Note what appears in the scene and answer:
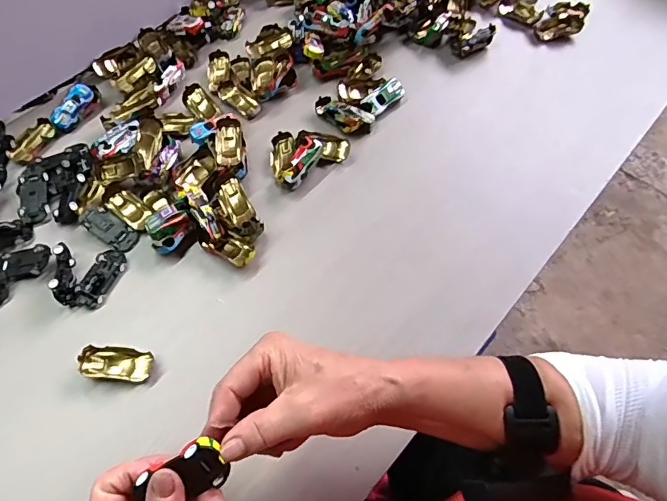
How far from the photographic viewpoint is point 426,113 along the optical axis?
61.0 centimetres

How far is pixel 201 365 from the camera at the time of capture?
1.437ft

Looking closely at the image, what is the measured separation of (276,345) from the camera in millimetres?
310

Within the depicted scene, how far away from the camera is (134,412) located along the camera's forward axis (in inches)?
16.07

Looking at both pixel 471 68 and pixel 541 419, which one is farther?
pixel 471 68

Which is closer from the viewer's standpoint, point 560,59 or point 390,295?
point 390,295

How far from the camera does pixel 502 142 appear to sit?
591mm

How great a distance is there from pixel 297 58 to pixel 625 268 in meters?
1.174

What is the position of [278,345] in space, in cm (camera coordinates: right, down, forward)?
(-3.7, 6.3, 31.0)

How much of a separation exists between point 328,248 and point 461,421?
0.805ft

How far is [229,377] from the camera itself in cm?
30.6

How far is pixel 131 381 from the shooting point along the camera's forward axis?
0.418m

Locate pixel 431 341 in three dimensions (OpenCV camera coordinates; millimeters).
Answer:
(101, 95, 504)

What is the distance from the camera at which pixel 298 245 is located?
511 millimetres

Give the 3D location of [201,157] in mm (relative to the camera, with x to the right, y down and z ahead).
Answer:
(-150, -104, 518)

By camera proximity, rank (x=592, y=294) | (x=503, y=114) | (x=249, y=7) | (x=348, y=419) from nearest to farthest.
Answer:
(x=348, y=419) < (x=503, y=114) < (x=249, y=7) < (x=592, y=294)

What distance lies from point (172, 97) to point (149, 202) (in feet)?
0.542

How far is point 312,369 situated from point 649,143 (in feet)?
5.441

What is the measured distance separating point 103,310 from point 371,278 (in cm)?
28.1

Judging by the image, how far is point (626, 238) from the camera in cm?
142.7

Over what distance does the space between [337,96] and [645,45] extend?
0.551 meters

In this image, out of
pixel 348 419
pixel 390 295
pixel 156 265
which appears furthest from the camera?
pixel 390 295

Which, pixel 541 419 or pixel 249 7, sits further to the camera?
pixel 249 7
